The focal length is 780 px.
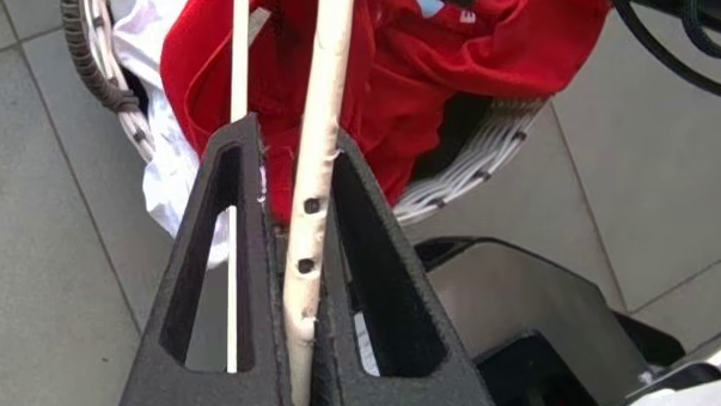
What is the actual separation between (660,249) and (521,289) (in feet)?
1.604

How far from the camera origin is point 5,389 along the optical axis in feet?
2.537

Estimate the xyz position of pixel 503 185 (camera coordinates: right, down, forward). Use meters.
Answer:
(0.176, -0.024, 1.039)

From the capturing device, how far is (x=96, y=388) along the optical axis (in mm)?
816

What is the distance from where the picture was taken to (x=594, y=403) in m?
0.775

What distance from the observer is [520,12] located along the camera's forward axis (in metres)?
0.572

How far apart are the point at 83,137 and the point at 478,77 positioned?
44.1 centimetres

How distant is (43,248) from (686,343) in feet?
2.890

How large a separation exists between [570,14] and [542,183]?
0.491 metres

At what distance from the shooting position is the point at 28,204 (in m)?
0.779

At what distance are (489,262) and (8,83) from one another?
510 mm

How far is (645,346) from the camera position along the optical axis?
0.845m

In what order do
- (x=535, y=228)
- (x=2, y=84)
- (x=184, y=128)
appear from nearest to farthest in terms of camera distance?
(x=184, y=128) < (x=2, y=84) < (x=535, y=228)

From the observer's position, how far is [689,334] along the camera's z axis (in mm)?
1188

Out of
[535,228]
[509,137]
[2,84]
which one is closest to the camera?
[509,137]

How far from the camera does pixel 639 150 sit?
3.732 ft

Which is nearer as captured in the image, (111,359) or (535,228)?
(111,359)

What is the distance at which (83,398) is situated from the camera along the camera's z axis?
0.811 m

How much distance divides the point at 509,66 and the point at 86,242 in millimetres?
474

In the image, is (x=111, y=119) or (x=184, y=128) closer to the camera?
(x=184, y=128)

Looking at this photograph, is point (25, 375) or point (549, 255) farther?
point (549, 255)

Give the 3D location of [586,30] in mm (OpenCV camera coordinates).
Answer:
(161, -126, 604)

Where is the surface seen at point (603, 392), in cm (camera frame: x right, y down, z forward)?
(21.9, 17.4, 78.5)
